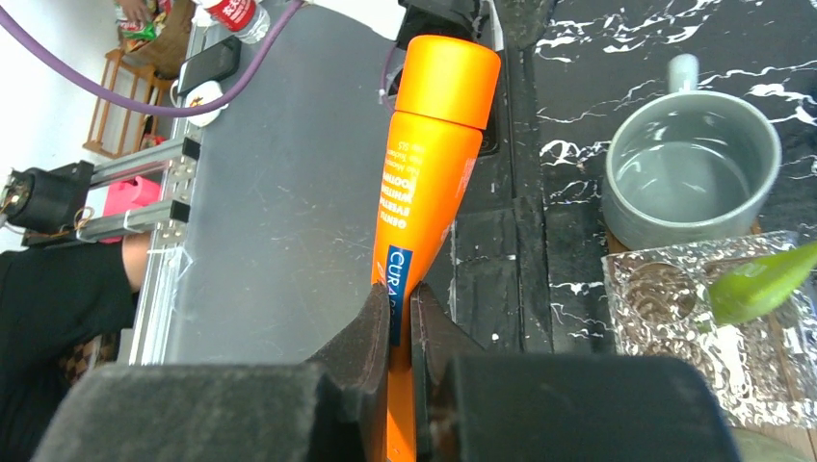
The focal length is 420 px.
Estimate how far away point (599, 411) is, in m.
0.031
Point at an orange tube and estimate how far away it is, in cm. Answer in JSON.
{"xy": [452, 66], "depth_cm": 11.4}
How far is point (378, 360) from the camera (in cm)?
7.9
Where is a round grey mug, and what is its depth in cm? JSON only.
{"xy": [693, 154], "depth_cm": 32.2}
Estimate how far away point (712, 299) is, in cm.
23.5
